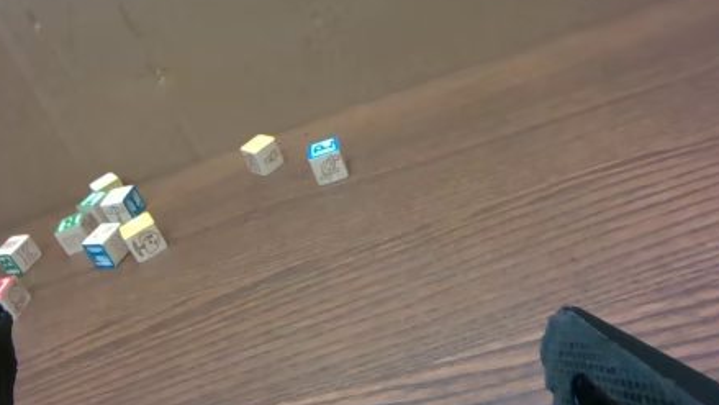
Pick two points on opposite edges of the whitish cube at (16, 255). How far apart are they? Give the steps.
Actual span ≈ 4.1 cm
Endpoints: (2, 270), (31, 241)
Span in the image = √((31 - 2)² + (270 - 241)²) = 41 px
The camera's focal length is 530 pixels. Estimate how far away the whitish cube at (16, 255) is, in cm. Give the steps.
Distance from the camera = focal length · actual span / span in the image = 530 · 4.1 / 41 = 53.0 cm
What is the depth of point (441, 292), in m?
0.33
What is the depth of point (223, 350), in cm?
35.6
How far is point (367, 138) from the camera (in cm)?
54.6
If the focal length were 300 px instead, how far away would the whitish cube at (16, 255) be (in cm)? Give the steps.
Distance from the camera = focal length · actual span / span in the image = 300 · 4.1 / 41 = 30.0 cm
